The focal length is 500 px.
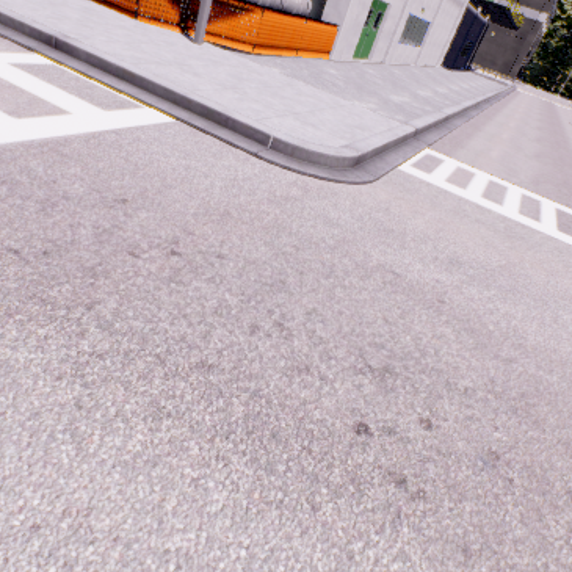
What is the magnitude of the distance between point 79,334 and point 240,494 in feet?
4.61

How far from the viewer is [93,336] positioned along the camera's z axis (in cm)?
308

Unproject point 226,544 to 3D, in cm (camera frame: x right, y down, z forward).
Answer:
(-27, 117, 225)

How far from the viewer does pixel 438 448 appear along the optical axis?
3223 millimetres

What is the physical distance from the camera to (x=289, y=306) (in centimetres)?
408

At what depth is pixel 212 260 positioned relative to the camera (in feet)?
14.1

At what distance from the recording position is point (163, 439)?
2.61 metres

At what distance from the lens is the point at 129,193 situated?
4892mm

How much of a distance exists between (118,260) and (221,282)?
822mm

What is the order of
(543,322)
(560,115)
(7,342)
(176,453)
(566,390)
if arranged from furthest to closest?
(560,115) > (543,322) > (566,390) > (7,342) > (176,453)

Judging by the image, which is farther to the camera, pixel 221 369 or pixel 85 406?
pixel 221 369

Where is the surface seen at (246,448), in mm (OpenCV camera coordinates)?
(-218, 894, 2734)

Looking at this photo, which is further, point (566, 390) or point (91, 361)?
point (566, 390)

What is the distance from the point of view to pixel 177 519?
89.4 inches

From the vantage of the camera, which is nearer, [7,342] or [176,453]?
[176,453]

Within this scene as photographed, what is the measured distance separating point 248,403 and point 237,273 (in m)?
1.50

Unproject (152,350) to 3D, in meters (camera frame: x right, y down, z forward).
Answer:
(-0.85, 0.41, 3.15)

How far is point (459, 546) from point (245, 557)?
3.89 ft

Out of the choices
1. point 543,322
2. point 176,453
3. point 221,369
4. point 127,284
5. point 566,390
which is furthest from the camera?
point 543,322

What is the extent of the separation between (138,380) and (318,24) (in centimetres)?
1744

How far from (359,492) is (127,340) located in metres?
1.66

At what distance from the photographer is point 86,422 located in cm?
255

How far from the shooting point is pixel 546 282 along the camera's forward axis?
6.45 meters
